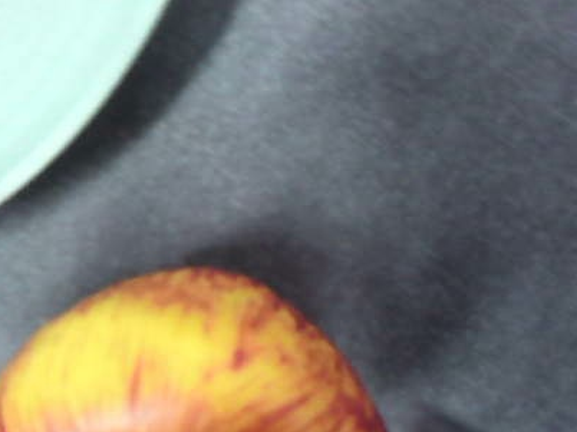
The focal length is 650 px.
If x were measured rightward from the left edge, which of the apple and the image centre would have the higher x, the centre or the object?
the centre
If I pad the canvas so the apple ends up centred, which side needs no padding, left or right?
right
